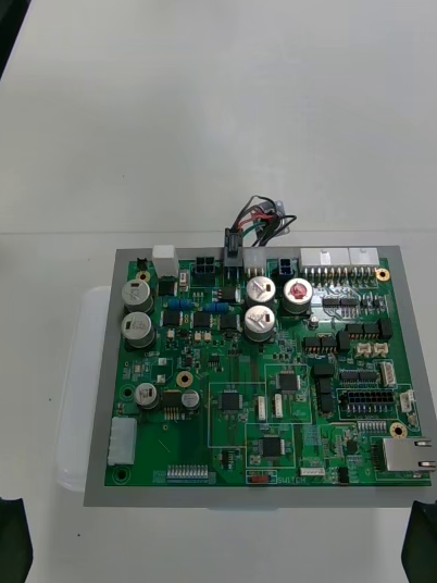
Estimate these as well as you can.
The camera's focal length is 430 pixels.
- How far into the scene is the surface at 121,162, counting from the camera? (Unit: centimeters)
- Approximately 53.5 centimeters.
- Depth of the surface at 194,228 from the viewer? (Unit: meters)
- Approximately 0.477 meters.
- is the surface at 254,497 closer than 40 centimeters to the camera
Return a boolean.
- True
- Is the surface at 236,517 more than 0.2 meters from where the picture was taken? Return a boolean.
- True
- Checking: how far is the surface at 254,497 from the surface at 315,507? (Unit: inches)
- Approximately 1.2 inches.
